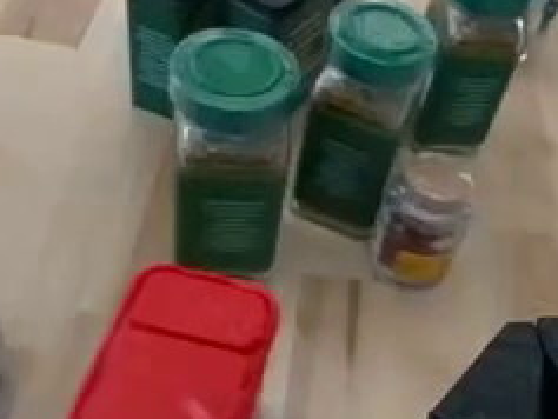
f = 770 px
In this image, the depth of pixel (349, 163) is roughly 34.3 cm.
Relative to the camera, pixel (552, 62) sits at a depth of 48.8 cm.
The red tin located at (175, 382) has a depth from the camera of 23.2 cm.
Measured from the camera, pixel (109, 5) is 47.3 cm away.
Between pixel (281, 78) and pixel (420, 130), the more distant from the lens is pixel (420, 130).
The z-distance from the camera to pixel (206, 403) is 22.9 cm.
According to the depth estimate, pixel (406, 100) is 31.5 cm from the camera.
